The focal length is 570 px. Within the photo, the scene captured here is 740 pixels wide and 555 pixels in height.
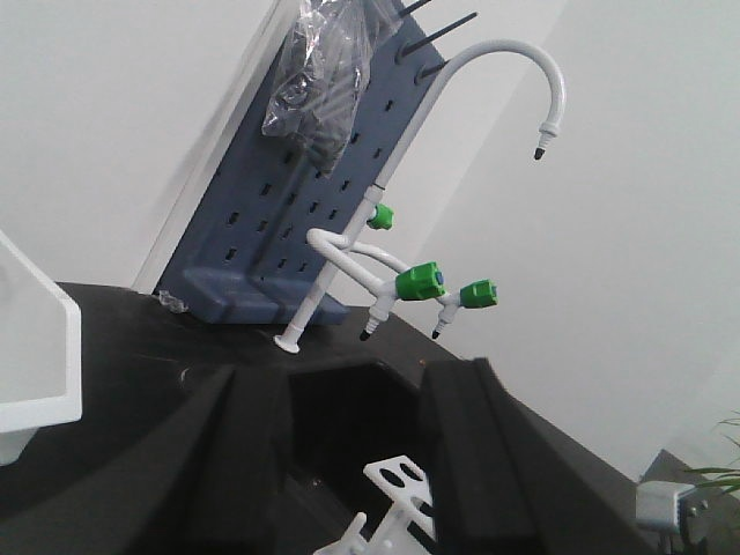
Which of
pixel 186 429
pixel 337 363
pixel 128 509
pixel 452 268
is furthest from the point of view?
pixel 452 268

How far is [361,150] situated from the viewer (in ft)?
3.201

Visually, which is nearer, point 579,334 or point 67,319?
point 67,319

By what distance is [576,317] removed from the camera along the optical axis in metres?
1.297

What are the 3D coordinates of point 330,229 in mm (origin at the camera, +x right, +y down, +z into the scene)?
(-39, -42, 1028)

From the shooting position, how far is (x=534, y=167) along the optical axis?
136.7cm

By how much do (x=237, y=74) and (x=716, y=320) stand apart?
1.067 meters

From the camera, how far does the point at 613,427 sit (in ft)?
4.096

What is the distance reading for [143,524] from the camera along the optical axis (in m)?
0.066

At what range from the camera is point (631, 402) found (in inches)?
48.56

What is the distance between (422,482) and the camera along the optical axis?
0.473 metres

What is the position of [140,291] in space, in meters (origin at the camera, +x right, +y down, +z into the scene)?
(-0.283, 0.053, 0.767)

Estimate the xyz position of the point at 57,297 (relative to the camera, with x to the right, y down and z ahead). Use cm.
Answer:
(-20.4, 3.1, 39.9)

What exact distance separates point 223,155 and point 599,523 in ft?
2.382

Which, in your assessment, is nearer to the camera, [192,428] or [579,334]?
[192,428]

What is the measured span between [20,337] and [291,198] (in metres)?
0.526

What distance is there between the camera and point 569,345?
1300 mm

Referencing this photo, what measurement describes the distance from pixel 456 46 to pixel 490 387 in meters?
1.088

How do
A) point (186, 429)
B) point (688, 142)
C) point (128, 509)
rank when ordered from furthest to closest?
point (688, 142)
point (186, 429)
point (128, 509)

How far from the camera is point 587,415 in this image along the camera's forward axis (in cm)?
127.4

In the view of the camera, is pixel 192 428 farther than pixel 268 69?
No

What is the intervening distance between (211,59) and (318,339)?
1.606 feet

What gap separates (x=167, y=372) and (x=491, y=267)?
957 millimetres
